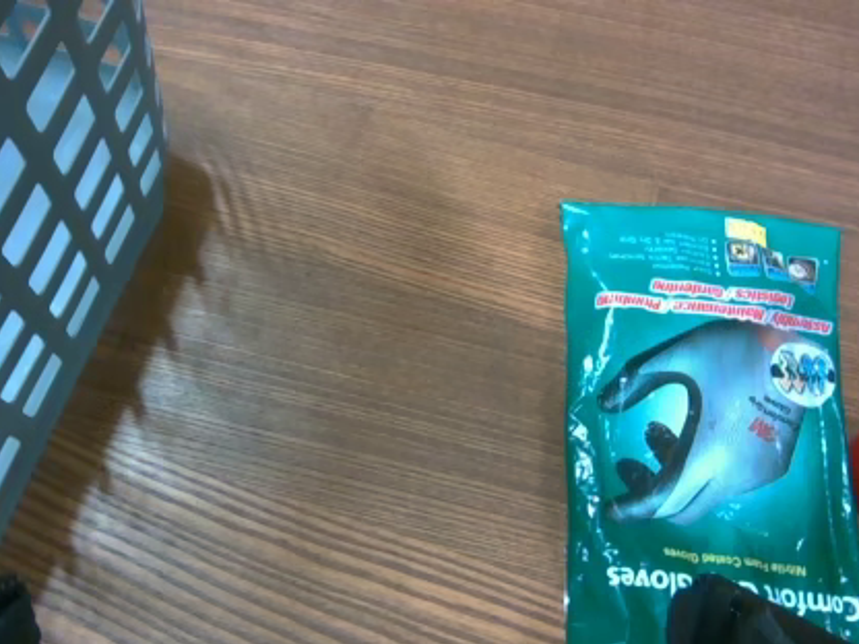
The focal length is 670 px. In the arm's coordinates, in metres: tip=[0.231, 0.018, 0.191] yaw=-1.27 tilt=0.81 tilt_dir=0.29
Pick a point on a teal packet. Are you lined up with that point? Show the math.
Teal packet: pixel (707, 440)
Spot straight below the gripper: (354, 617)
Error right in the picture ≈ 0.156 m
Error up in the picture ≈ 0.075 m
Picture right, in the arm's axes = (cos(yaw), sin(yaw)) = (cos(-1.27), sin(-1.27)) = (0.296, -0.955)
Picture up, in the arm's axes = (-sin(yaw), cos(yaw)) = (0.955, 0.296)
Move = error right × picture right + error up × picture up = 0.156 × (0.296, -0.955) + 0.075 × (0.955, 0.296) = (0.118, -0.127) m
Target = tip + move = (0.231, 0.018) + (0.118, -0.127) = (0.349, -0.109) m
Distance to move = √(0.118² + (-0.127)²) = 0.173 m
Lined up (within 0.02 m)? 0.173 ≥ 0.02, so no
